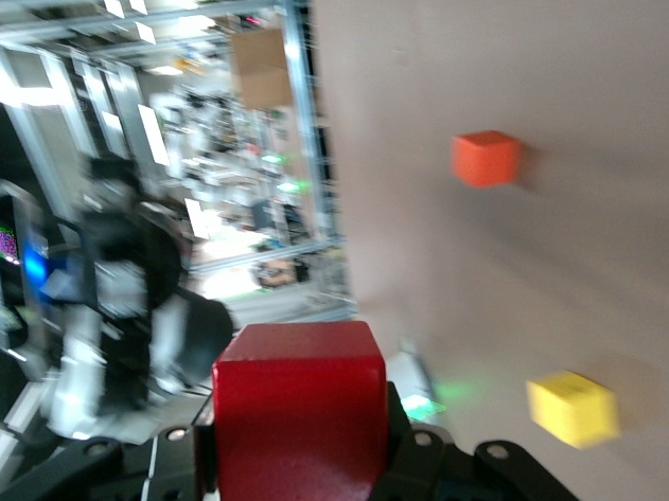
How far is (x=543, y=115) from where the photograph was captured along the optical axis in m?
0.404

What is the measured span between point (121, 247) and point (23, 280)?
0.068m

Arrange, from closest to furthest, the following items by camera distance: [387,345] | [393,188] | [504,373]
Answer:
[504,373], [393,188], [387,345]

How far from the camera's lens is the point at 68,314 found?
0.271 metres

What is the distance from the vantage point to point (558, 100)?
0.382 metres

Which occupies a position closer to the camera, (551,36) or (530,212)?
(551,36)

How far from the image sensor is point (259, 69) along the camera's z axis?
6.689ft

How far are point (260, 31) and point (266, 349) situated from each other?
87.48 inches

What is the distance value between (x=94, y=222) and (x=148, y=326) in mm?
78

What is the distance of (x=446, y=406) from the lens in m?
0.855

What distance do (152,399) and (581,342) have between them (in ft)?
1.335

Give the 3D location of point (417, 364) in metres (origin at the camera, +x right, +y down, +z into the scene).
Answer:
(0.197, 0.274, 0.977)

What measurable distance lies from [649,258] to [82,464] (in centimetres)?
38.9

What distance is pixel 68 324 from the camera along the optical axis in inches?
10.66

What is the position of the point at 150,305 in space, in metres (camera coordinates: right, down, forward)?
(-0.127, 0.038, 0.281)

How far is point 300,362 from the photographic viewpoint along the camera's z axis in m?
0.125

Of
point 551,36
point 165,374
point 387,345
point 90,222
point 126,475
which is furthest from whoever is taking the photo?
point 387,345

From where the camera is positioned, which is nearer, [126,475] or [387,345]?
[126,475]

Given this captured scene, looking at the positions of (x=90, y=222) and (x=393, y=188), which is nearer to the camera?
(x=90, y=222)

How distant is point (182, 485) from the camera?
0.295 ft

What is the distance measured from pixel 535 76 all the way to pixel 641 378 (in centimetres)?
29.8

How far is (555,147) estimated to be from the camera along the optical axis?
1.309 ft

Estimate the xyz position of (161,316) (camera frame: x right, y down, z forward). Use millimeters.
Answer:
(-120, 46, 286)
